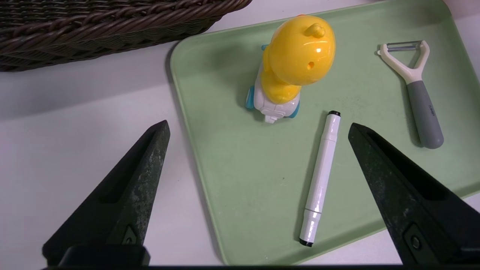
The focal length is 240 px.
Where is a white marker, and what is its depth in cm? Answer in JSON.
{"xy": [315, 200], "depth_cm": 25.9}
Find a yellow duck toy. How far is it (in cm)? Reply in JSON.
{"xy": [299, 53], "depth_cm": 17.8}
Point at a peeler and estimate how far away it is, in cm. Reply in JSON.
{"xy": [430, 135], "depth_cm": 28.6}
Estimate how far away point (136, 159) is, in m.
0.09
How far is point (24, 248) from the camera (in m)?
0.23
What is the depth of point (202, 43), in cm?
28.3
